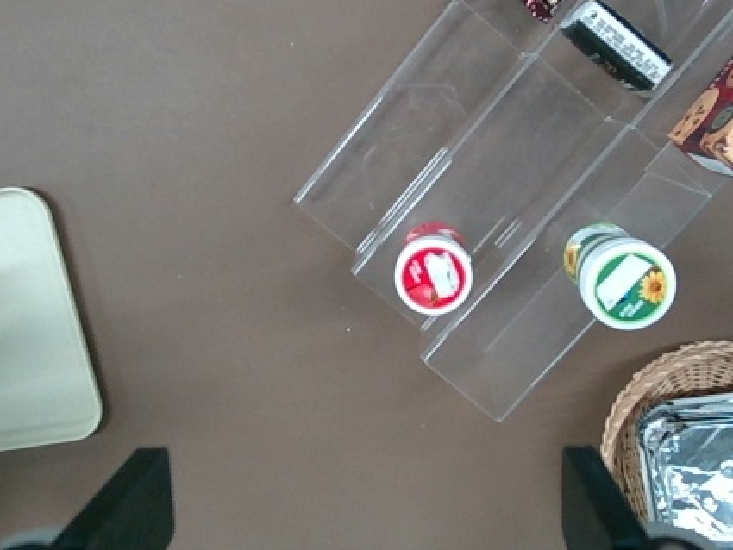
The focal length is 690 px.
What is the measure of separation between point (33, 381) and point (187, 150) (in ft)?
0.904

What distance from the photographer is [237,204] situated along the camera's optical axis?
2.055 ft

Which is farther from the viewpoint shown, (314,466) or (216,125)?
(314,466)

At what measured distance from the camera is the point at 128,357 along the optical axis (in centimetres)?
67.9

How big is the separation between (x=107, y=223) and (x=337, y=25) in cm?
27.7

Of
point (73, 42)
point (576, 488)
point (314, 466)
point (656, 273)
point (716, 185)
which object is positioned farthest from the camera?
point (314, 466)

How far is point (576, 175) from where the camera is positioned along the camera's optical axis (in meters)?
0.572

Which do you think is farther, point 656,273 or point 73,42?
point 73,42

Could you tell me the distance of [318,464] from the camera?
0.684 metres

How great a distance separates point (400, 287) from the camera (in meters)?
0.437

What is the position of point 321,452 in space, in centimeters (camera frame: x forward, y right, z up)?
(68.0, -4.2, -17.0)

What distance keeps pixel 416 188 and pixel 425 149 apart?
0.036 meters

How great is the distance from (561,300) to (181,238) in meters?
0.345

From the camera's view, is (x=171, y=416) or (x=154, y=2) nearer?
(x=154, y=2)

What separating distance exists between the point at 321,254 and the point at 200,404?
0.627 ft

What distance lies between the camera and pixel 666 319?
0.608 m

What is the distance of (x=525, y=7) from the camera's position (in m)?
0.502

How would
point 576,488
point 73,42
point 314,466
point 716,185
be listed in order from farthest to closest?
point 314,466, point 73,42, point 716,185, point 576,488

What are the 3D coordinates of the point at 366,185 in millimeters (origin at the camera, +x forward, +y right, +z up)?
(610, 0, 80)

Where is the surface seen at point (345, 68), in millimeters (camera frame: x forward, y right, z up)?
(583, -18, 180)

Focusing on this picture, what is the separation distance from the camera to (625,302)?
39.2 cm

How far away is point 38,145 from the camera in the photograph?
63.1cm

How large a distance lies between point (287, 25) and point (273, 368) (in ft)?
1.032
